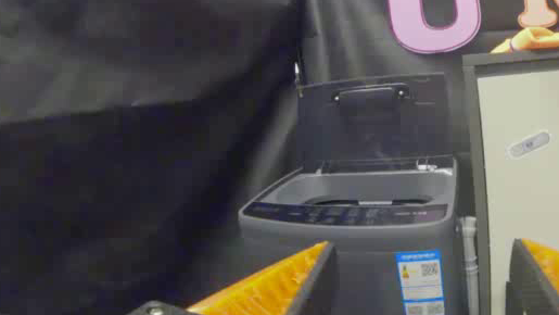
Question: distance from camera to the black cloth wall seen at <136, 25>? No need to be exact. Say it as you would aloud.
Answer: Fifty-six centimetres.

Question: distance from camera to point <495, 242>? No need to be exact. Say it as you would aloud.
Answer: Forty centimetres.

Question: distance from camera to point <352, 306>? No need to be exact. Say it as you would aloud.
Answer: Fifty-three centimetres.

